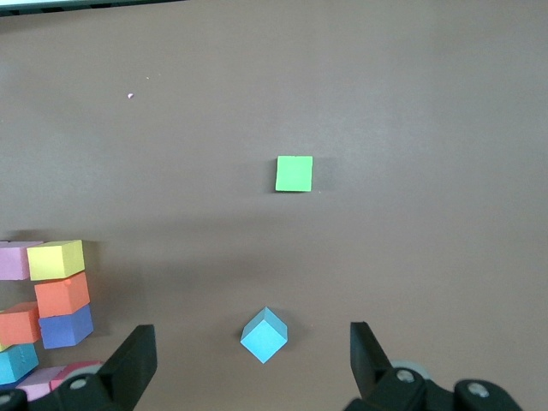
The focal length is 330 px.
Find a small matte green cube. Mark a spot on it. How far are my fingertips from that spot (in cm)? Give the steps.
Where the fingertips would meet: at (254, 327), depth ≈ 16.4 cm
Small matte green cube: at (294, 175), depth ≈ 55.6 cm
Forward = object depth − fingertip depth = 55.6 − 16.4 = 39.2 cm
Right of the fingertips ≈ 4.1 cm
Down from the fingertips ≈ -11.1 cm
Total distance = √(forward² + right² + down²) = √(39.2² + 4.1² + (-11.1)²) = 40.9 cm
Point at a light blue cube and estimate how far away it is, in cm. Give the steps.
Location: (265, 333)
Opposite edges: (249, 350), (280, 320)
Size in pixels = √((280 − 249)² + (350 − 320)²) = 43 px
Actual size ≈ 7.6 cm
Depth = focal length × actual size ÷ size in pixels = 330 × 7.6 ÷ 43 = 58.3 cm
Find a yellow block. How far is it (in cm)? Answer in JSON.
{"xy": [54, 260], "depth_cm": 57.5}
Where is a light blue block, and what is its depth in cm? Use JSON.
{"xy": [18, 360], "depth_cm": 62.2}
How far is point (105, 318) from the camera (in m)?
0.65
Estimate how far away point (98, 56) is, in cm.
60.5
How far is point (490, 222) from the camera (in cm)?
61.0
